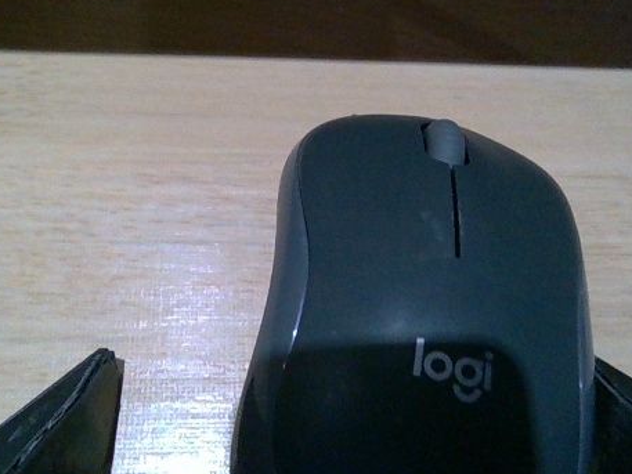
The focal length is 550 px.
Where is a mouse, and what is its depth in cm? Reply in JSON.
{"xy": [412, 429], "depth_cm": 8.0}
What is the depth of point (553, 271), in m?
0.096
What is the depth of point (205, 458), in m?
0.103
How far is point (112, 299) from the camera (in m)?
0.116
